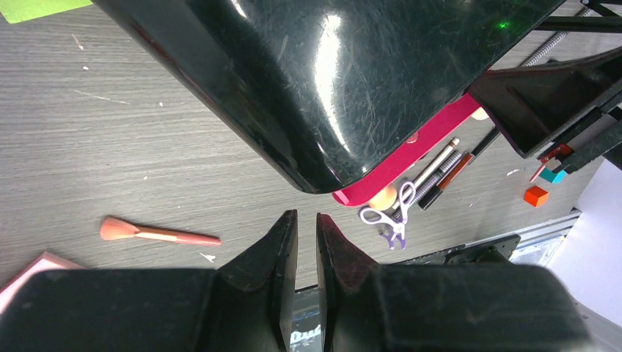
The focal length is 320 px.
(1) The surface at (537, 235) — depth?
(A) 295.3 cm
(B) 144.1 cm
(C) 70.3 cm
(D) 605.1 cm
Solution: (C) 70.3 cm
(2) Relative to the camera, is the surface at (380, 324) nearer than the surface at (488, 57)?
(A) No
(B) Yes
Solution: (B) Yes
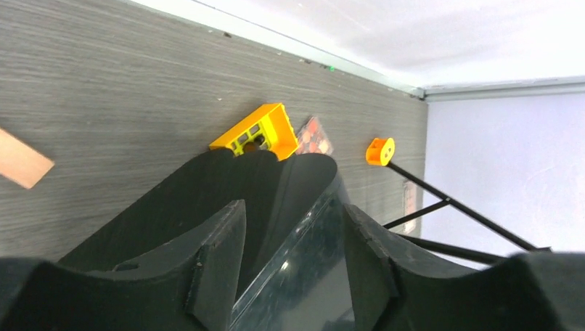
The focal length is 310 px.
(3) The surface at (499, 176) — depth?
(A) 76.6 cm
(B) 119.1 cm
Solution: (A) 76.6 cm
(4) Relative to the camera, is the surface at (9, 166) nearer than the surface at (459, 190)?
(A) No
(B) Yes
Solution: (B) Yes
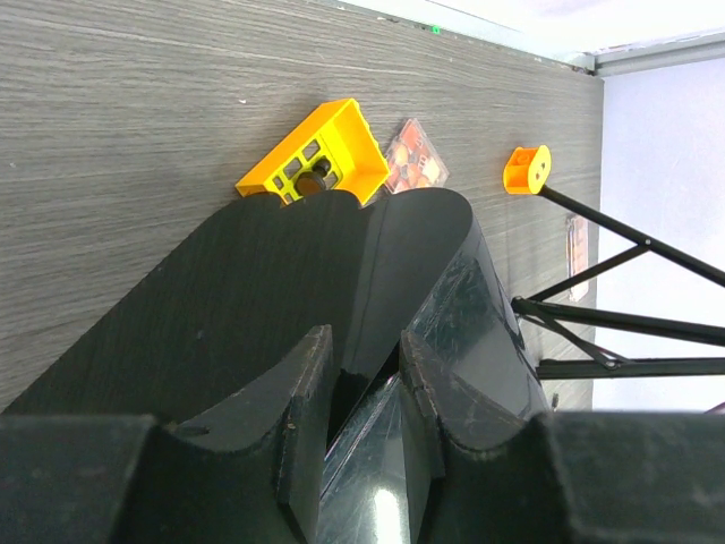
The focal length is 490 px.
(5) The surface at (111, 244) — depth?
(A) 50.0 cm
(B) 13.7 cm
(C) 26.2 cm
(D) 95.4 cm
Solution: (C) 26.2 cm
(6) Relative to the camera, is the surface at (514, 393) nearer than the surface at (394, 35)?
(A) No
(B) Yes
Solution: (B) Yes
